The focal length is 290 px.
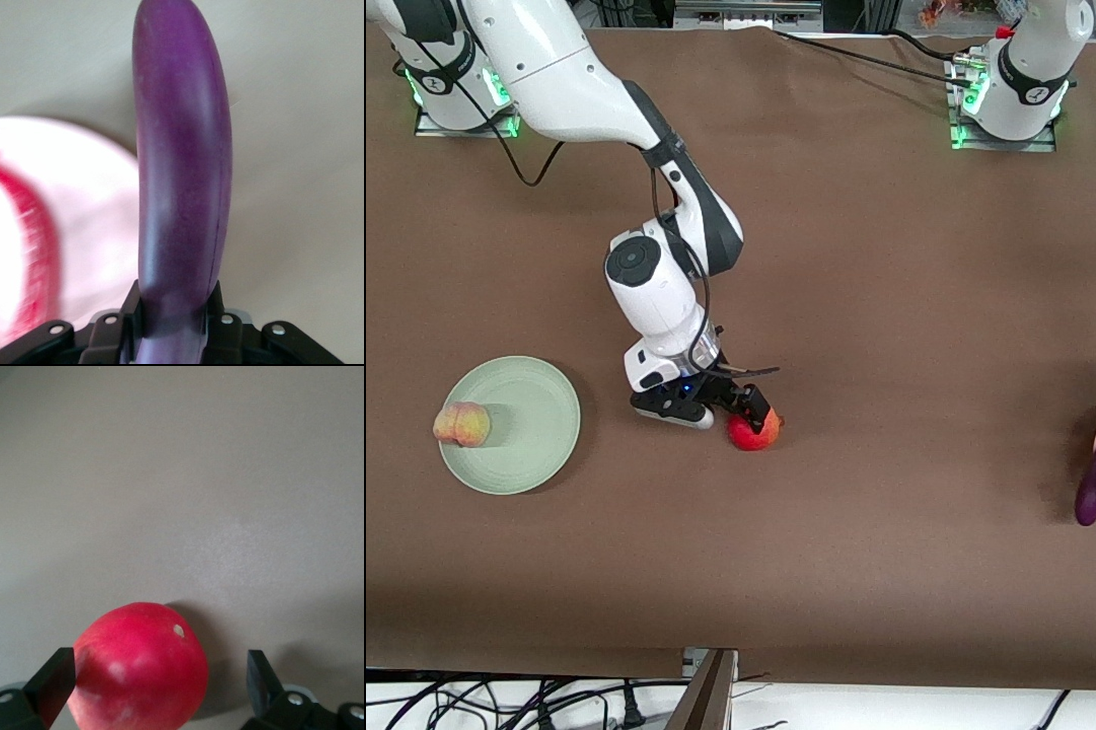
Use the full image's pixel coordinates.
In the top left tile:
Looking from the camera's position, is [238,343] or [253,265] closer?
[238,343]

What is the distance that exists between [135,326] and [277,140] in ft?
0.562

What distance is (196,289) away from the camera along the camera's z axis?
132 millimetres

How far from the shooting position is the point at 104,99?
0.681 ft

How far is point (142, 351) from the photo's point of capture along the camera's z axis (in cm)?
13.7

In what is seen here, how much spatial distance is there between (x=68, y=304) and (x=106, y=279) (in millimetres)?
39

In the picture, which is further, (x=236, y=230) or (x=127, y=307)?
(x=236, y=230)

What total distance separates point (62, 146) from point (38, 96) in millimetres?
36

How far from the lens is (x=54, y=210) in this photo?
8.82 inches

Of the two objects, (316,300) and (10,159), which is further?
(316,300)

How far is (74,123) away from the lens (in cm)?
21.1

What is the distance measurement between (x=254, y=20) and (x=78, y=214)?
0.190 m

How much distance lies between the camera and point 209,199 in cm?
12.2

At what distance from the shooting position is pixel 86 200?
0.736 ft

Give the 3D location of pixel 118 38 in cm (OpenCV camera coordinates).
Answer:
(-4.2, -9.5, 19.7)

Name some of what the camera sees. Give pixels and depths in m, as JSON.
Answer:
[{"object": "red chili", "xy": [33, 235], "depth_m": 0.227}, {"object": "pink plate", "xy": [93, 190], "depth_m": 0.222}, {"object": "eggplant", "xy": [184, 152], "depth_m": 0.116}]

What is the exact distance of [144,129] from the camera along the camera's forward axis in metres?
0.121

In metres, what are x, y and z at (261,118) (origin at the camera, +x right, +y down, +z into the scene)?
(0.061, -0.049, 0.225)
